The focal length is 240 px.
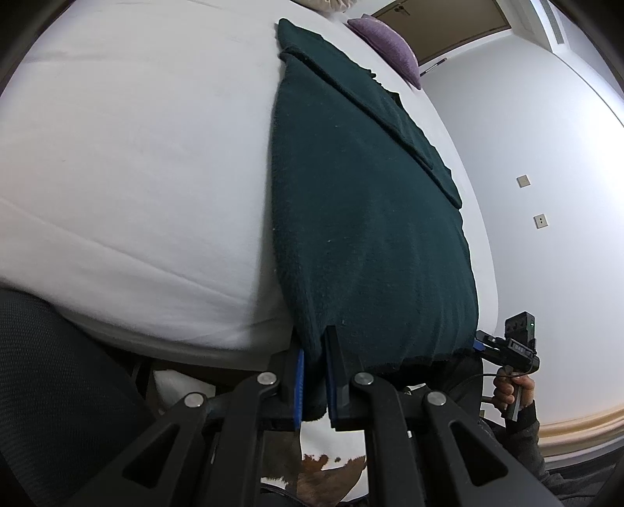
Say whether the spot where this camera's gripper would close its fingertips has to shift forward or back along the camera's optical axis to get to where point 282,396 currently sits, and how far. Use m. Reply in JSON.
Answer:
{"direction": "back", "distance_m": 0.058}

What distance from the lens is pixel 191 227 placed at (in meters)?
0.106

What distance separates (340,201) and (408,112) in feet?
1.775

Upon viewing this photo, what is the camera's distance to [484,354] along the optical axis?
1.186 ft

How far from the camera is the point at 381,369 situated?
18.7 centimetres

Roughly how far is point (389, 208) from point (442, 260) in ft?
0.458

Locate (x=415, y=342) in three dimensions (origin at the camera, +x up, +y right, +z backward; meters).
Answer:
(-0.075, 0.105, -0.220)

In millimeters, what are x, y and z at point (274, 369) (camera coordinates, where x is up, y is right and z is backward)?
(-39, -14, -85)

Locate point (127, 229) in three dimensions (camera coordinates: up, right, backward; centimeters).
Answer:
(1.8, -8.4, -8.3)

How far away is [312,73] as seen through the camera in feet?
0.645

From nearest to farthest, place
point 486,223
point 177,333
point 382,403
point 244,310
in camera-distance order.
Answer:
point 382,403 < point 177,333 < point 244,310 < point 486,223

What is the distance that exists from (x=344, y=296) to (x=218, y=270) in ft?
0.286

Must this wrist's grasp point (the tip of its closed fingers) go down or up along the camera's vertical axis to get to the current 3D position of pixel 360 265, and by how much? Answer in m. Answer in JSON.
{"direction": "up", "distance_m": 0.038}

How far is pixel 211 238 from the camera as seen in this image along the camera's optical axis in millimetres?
112

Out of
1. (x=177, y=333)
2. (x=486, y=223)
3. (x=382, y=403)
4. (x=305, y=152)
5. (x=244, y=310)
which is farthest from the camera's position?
(x=486, y=223)

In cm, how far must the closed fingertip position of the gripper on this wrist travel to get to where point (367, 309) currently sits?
6.4

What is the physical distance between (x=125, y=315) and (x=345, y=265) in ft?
0.452

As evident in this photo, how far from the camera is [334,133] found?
19.9cm

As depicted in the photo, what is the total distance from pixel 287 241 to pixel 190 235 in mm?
52

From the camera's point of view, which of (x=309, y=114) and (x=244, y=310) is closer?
(x=244, y=310)

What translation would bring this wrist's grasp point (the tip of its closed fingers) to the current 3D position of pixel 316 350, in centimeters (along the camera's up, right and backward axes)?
(-0.2, 0.2, 2.6)

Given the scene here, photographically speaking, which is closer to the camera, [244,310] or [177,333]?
[177,333]

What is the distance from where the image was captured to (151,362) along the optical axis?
0.457 feet

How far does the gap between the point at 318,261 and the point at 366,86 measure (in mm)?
322

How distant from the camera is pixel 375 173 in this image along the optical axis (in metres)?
0.233

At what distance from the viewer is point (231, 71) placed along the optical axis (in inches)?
5.53
